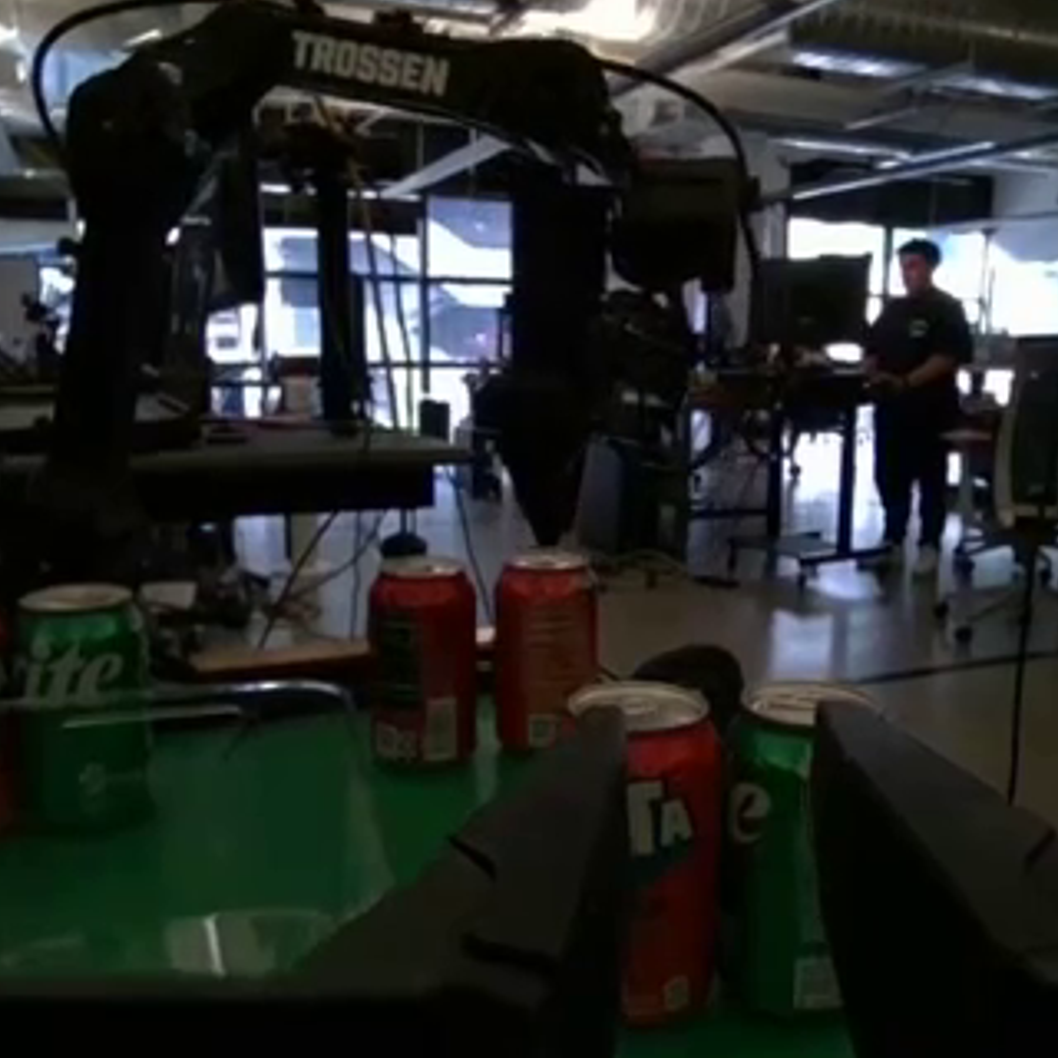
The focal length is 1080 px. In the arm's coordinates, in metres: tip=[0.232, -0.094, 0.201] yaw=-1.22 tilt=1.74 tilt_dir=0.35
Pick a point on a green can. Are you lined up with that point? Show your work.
Green can: at (778, 854)
Where the gripper would land if lowered vertically: below the image
Gap right in the image ~ 0.062 m
Gap up in the image ~ 0.268 m
Image right, in the arm's axes = (cos(yaw), sin(yaw)) = (cos(-1.22), sin(-1.22)) = (0.344, -0.939)
Image up, in the arm's axes = (-sin(yaw), cos(yaw)) = (0.939, 0.344)
Move = gap right * image right + gap up * image up = 0.062 * (0.344, -0.939) + 0.268 * (0.939, 0.344) = (0.273, 0.034) m
Target = tip + move = (0.232, -0.094) + (0.273, 0.034) = (0.505, -0.060) m
Distance to move = sqrt(0.273**2 + 0.034**2) = 0.275 m
Lined up (within 0.02 m)? 0.275 >= 0.02, so no
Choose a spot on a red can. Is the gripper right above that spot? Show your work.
Red can: at (666, 838)
Where the gripper would land if lowered vertically: below the image
Gap right in the image ~ 0.020 m
Gap up in the image ~ 0.263 m
Image right, in the arm's axes = (cos(yaw), sin(yaw)) = (cos(-1.22), sin(-1.22)) = (0.344, -0.939)
Image up, in the arm's axes = (-sin(yaw), cos(yaw)) = (0.939, 0.344)
Move = gap right * image right + gap up * image up = 0.020 * (0.344, -0.939) + 0.263 * (0.939, 0.344) = (0.254, 0.072) m
Target = tip + move = (0.232, -0.094) + (0.254, 0.072) = (0.486, -0.022) m
Distance to move = sqrt(0.254**2 + 0.072**2) = 0.264 m
Lined up (within 0.02 m)? 0.264 >= 0.02, so no
